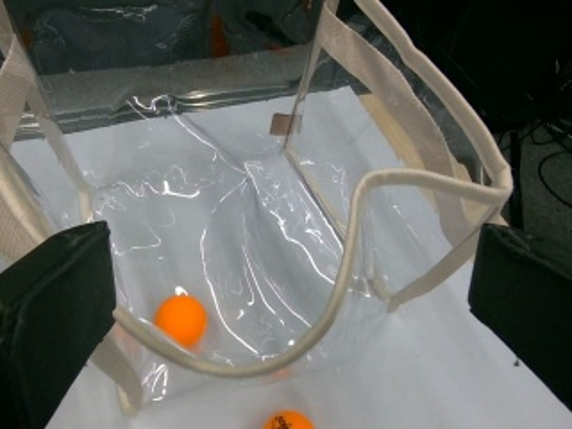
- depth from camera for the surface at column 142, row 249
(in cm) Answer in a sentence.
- Judging by eye, the surface at column 142, row 249 is 33.8 cm from the camera.
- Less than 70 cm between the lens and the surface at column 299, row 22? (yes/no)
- yes
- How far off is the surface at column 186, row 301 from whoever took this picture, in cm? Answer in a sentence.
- The depth of the surface at column 186, row 301 is 29.0 cm.
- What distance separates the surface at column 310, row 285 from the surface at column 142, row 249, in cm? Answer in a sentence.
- distance from the surface at column 310, row 285 to the surface at column 142, row 249 is roughly 15.4 cm
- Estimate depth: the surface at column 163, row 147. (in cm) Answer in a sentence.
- The estimated depth of the surface at column 163, row 147 from the camera is 39.4 cm.
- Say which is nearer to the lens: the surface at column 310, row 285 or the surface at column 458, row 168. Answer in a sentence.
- Checking the surface at column 310, row 285 against the surface at column 458, row 168, the one with less depth is the surface at column 458, row 168.
